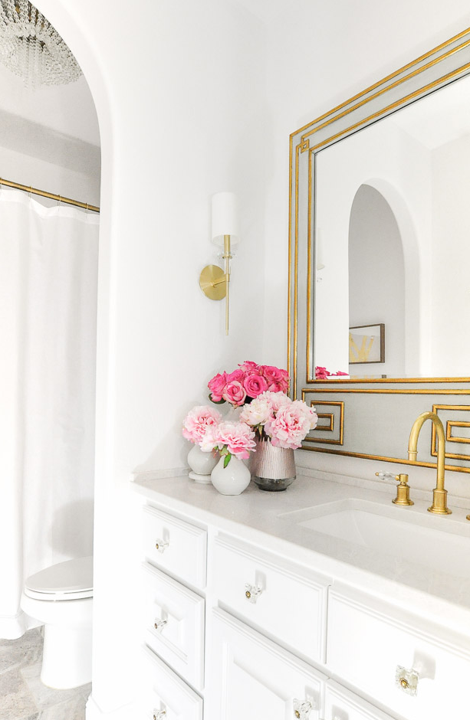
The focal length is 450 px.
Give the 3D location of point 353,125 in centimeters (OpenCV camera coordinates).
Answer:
(37, -73, 148)

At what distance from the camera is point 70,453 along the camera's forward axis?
221cm

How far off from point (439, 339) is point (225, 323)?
0.72 metres

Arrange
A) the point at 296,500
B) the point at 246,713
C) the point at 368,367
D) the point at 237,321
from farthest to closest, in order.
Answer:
1. the point at 237,321
2. the point at 368,367
3. the point at 296,500
4. the point at 246,713

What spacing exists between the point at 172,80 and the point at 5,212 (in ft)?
3.37

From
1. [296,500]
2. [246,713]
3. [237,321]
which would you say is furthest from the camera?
[237,321]

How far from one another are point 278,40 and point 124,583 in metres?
1.99

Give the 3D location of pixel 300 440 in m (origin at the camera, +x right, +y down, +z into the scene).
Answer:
(0.18, 0.23, 1.23)

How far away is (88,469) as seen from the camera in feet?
7.40

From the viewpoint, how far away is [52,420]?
217cm

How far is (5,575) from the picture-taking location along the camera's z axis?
1958mm

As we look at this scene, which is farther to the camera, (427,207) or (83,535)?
(83,535)

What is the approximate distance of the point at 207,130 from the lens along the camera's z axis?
1.62 meters

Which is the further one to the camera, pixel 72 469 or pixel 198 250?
pixel 72 469

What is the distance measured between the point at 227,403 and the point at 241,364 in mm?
165

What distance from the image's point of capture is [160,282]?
4.76 ft

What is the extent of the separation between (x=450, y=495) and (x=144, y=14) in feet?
5.50

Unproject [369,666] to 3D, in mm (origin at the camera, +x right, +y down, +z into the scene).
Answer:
(219, 497, 682)

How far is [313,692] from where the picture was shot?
0.76 meters

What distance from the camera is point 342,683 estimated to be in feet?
2.39

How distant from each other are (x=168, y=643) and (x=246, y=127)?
1.75 meters

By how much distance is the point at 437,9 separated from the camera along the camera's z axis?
128 centimetres

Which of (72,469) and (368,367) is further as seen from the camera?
(72,469)
